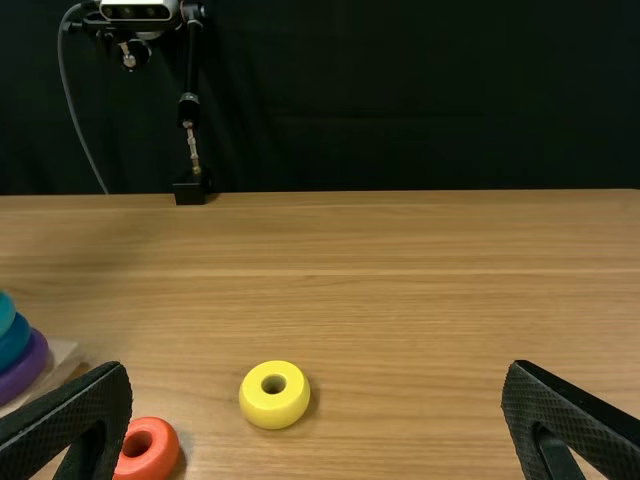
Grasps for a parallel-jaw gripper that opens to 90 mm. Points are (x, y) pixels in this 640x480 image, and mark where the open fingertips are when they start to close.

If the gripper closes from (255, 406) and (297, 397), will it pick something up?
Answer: No

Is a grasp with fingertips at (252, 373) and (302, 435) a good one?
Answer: Yes

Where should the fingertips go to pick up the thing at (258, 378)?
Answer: [[226, 411], [325, 393]]

